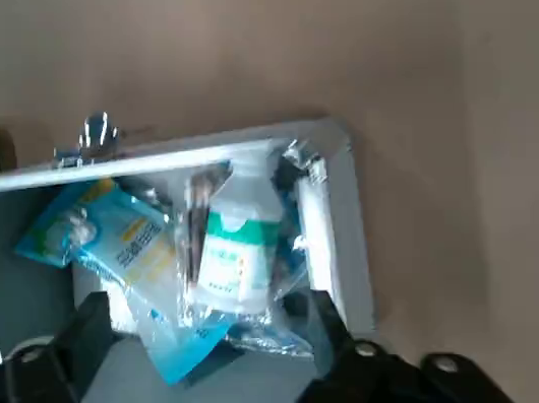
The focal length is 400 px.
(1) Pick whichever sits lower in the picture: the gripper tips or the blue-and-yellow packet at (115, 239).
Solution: In the picture, the gripper tips appear lower than the blue-and-yellow packet at (115, 239).
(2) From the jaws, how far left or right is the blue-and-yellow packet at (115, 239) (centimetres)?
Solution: Looks like 8.0 centimetres to the left.
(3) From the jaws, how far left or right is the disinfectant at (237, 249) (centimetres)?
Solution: Looks like 1.0 centimetres to the right.
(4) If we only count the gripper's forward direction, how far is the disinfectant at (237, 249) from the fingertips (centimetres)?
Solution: 6.7 centimetres in the pointing direction.
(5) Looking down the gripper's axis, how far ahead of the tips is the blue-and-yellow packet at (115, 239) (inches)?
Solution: The blue-and-yellow packet at (115, 239): 5.2 inches.
